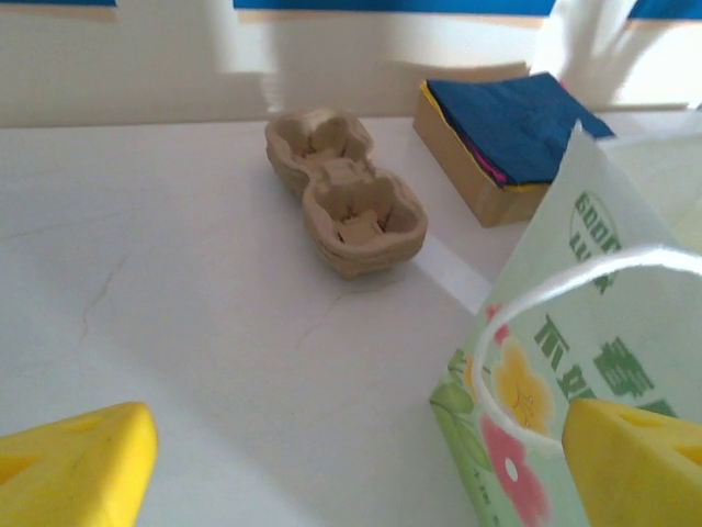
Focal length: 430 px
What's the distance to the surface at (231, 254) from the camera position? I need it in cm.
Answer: 43.0
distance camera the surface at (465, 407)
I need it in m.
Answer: 0.289
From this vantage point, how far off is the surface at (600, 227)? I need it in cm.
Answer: 14.8
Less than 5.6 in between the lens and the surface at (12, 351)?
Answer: Nope.
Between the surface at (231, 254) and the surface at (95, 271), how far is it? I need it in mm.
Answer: 125
